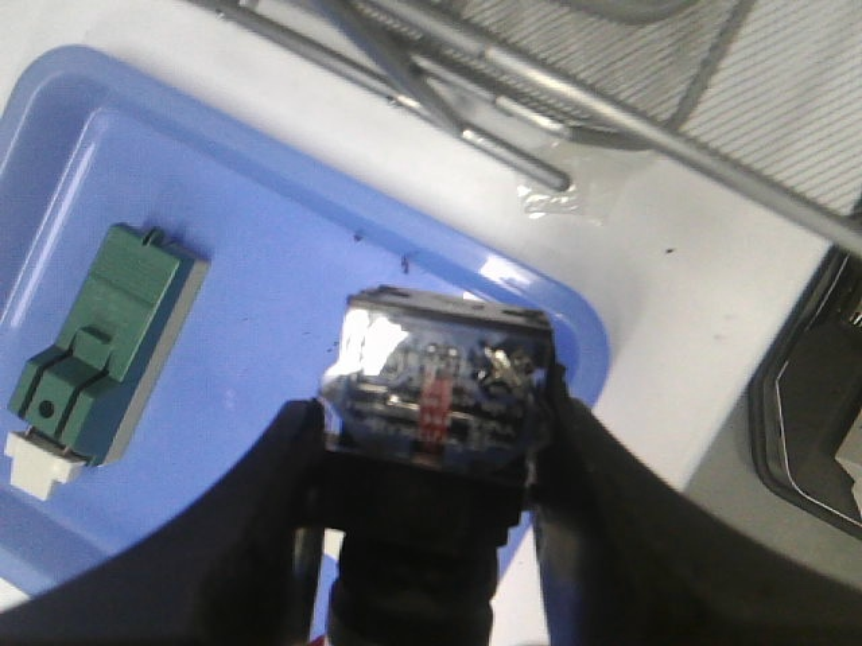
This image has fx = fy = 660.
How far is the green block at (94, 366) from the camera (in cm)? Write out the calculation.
Physical size ~ 11.2 cm
Endpoints: (56, 444), (161, 234)
Size in pixels = sqrt((161 - 56)**2 + (444 - 234)**2) = 235 px
Depth = focal length * physical size / size in pixels = 660 * 11.2 / 235 = 31.5 cm
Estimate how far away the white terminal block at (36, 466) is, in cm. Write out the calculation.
Physical size ~ 2.8 cm
Endpoints: (23, 490), (50, 443)
Size in pixels = sqrt((50 - 23)**2 + (490 - 443)**2) = 54 px
Depth = focal length * physical size / size in pixels = 660 * 2.8 / 54 = 34.2 cm
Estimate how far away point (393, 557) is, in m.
0.108
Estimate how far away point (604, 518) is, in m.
0.082
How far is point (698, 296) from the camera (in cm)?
31.3
